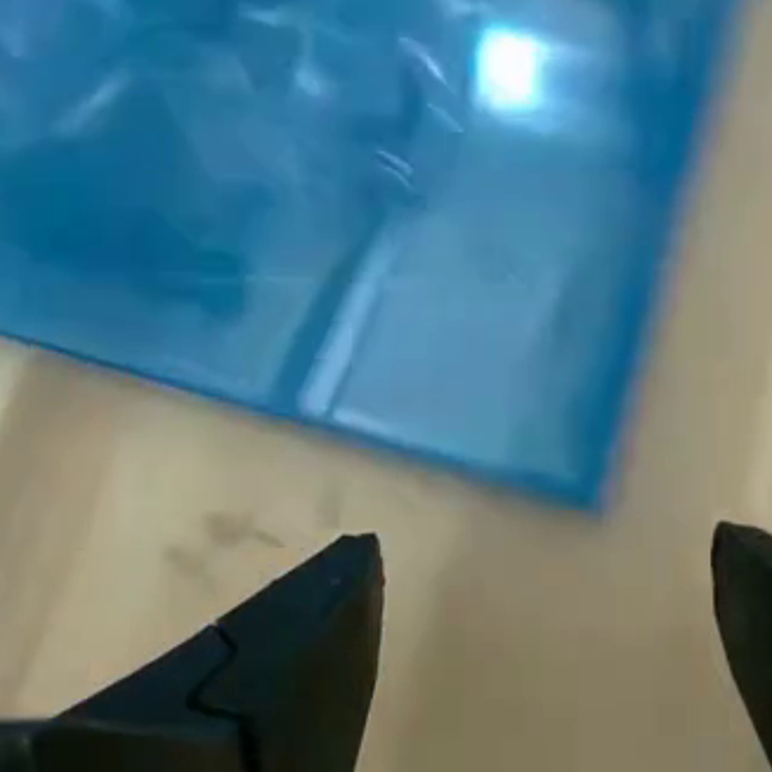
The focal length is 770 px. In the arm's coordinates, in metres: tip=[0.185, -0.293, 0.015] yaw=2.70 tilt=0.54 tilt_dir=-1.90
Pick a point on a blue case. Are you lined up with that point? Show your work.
Blue case: pixel (301, 194)
Going straight down, the gripper lands at: (540, 549)
Offset right in the picture ≈ -0.045 m
Offset up in the picture ≈ 0.067 m
Picture right, in the arm's axes = (cos(yaw), sin(yaw)) = (cos(2.70), sin(2.70)) = (-0.904, 0.427)
Picture up, in the arm's axes = (-sin(yaw), cos(yaw)) = (-0.427, -0.904)
Move = offset right * picture right + offset up * picture up = -0.045 * (-0.904, 0.427) + 0.067 * (-0.427, -0.904) = (0.012, -0.080) m
Goal = tip + move = (0.185, -0.293) + (0.012, -0.080) = (0.197, -0.373) m
Length of the move = sqrt(0.012^2 + (-0.080)^2) = 0.081 m
Lined up (within 0.02 m)? 0.081 >= 0.02, so no
